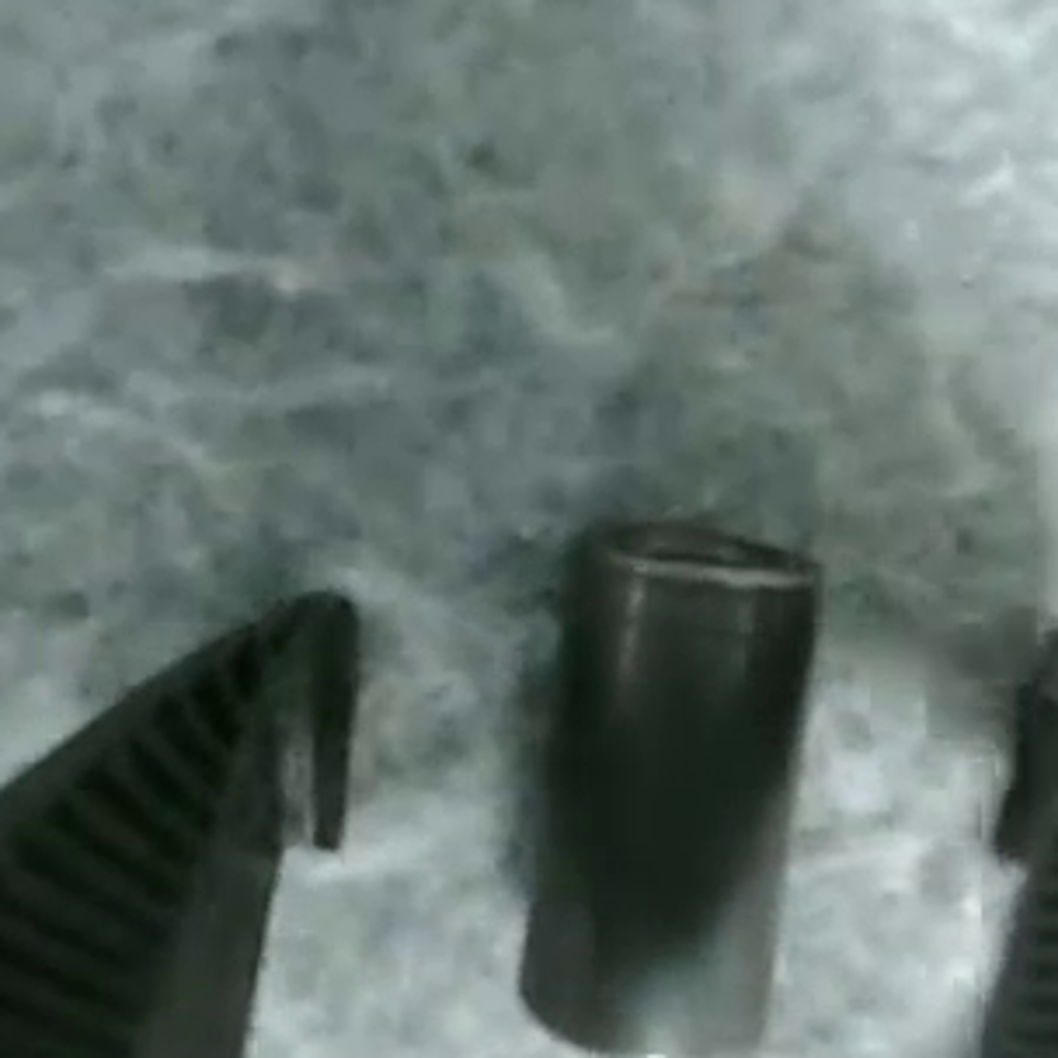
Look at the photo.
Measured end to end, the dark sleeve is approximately thirty-four millimetres.
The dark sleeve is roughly sixteen millimetres across.
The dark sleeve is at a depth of ninety-nine millimetres.
